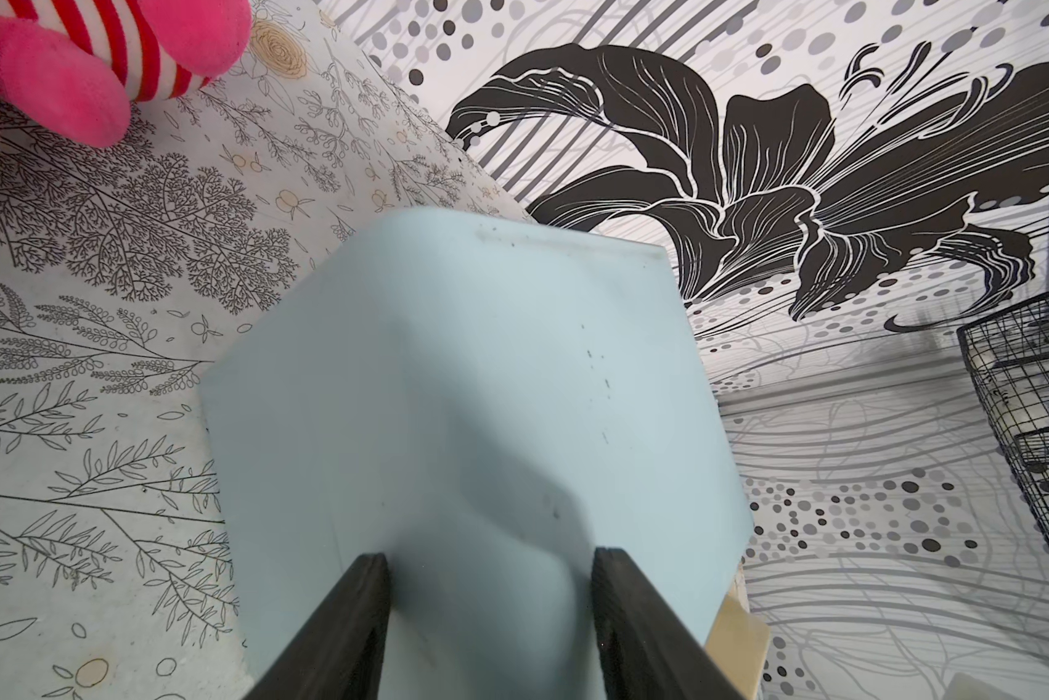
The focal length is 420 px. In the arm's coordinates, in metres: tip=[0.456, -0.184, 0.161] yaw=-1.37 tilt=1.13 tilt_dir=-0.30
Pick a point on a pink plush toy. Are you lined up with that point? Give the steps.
Pink plush toy: pixel (109, 32)
Spot straight below the gripper: (484, 568)
Offset right in the picture ≈ -0.106 m
Offset up in the picture ≈ 0.166 m
Picture right, in the arm's axes = (cos(yaw), sin(yaw)) = (cos(-1.37), sin(-1.37)) = (0.199, -0.980)
Picture up, in the arm's axes = (-sin(yaw), cos(yaw)) = (0.980, 0.199)
Move = offset right × picture right + offset up × picture up = -0.106 × (0.199, -0.980) + 0.166 × (0.980, 0.199) = (0.142, 0.137) m
Goal = tip + move = (0.456, -0.184) + (0.142, 0.137) = (0.598, -0.047) m
Distance to move = √(0.142² + 0.137²) = 0.197 m
Lined up (within 0.02 m)? 0.197 ≥ 0.02, so no
